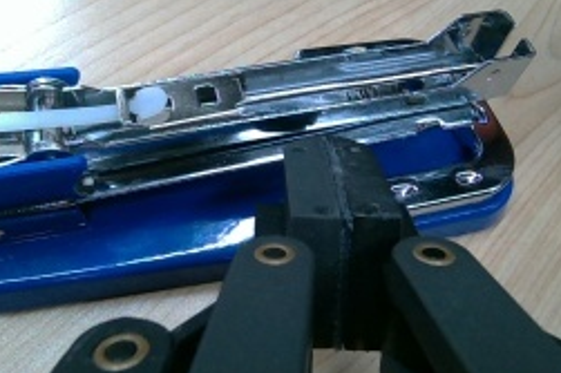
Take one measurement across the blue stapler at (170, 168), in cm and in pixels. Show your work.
Physical size ≈ 4.3 cm
Opposite edges: (160, 81), (183, 281)
Apparent size = √((183 − 160)² + (281 − 81)²) = 201 px
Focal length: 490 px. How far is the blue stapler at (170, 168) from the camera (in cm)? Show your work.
Depth = focal length × physical size ÷ apparent size = 490 × 4.3 ÷ 201 = 10.5 cm
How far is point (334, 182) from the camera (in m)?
0.081
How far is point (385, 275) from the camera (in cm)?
7.3
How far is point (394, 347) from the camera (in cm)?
7.1
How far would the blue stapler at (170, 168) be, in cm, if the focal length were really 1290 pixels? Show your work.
Depth = focal length × physical size ÷ apparent size = 1290 × 4.3 ÷ 201 = 27.6 cm
